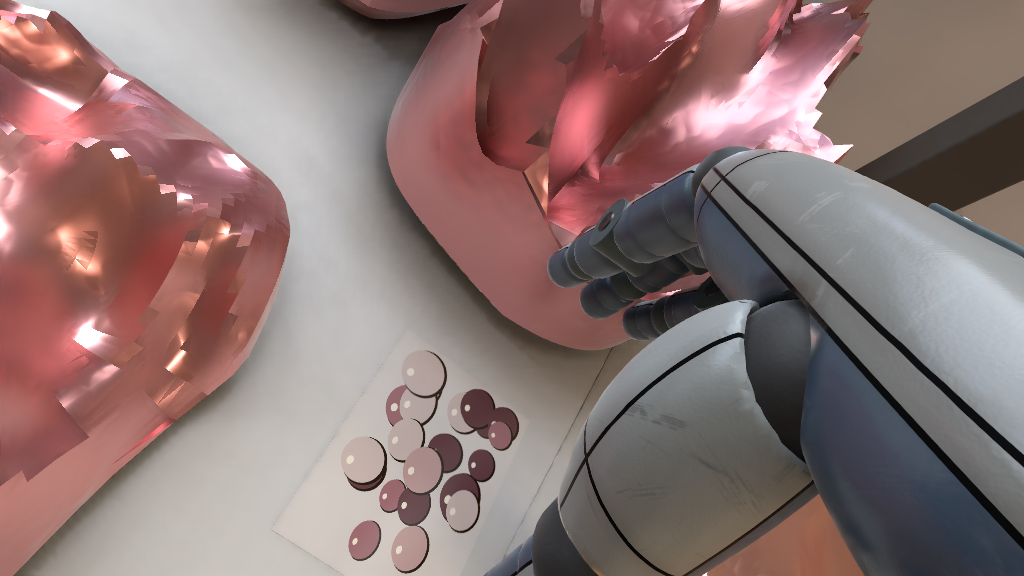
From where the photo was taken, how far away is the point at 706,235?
0.11 meters

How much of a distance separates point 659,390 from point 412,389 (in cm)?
20.3

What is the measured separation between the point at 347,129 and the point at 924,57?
1.228ft

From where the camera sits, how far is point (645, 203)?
0.484 feet

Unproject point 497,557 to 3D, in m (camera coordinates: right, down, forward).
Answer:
(-0.006, 0.116, 0.265)

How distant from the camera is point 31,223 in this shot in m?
0.18

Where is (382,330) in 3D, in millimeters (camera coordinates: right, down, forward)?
(-58, 19, 278)

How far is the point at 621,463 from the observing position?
0.283 feet

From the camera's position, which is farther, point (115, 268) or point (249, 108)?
point (249, 108)

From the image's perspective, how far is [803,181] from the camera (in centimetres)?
9.6

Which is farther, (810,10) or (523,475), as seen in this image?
(810,10)

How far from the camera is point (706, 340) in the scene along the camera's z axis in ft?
0.27

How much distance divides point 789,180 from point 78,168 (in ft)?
0.63

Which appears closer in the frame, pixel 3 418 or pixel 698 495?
pixel 698 495

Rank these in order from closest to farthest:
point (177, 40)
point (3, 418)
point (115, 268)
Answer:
point (3, 418) → point (115, 268) → point (177, 40)

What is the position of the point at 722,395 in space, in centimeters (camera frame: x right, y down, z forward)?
(2.7, 1.4, 7.8)

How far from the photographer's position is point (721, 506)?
0.08 m

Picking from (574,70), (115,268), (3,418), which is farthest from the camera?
(574,70)

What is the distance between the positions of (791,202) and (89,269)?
20.1cm

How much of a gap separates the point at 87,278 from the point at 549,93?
0.17m

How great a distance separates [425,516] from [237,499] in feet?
0.24

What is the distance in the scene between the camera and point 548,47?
0.23 meters

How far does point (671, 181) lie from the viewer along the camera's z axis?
14.0 centimetres
